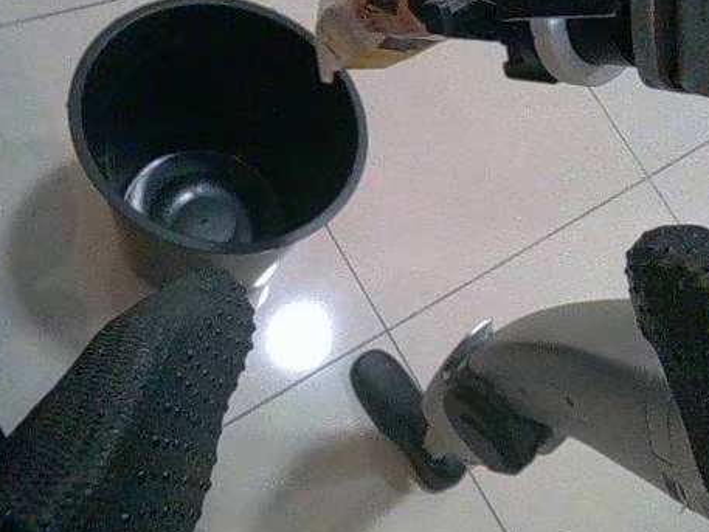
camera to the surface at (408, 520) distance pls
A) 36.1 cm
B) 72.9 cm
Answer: B) 72.9 cm
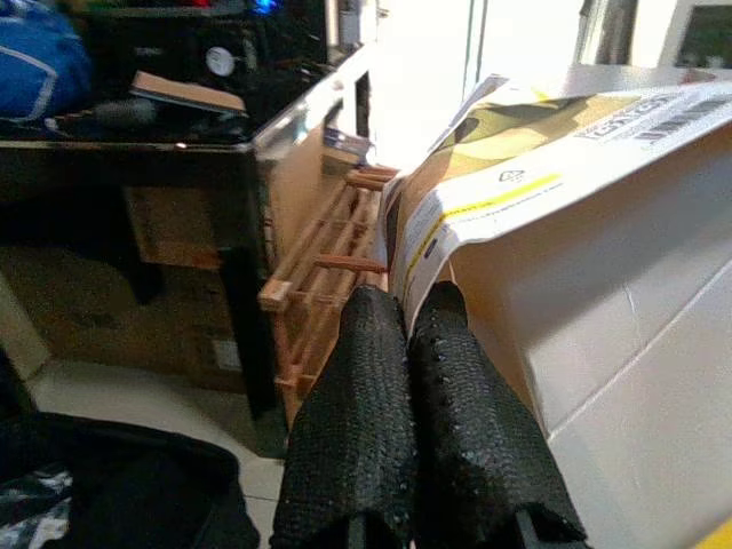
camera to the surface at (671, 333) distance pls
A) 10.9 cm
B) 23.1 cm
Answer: A) 10.9 cm
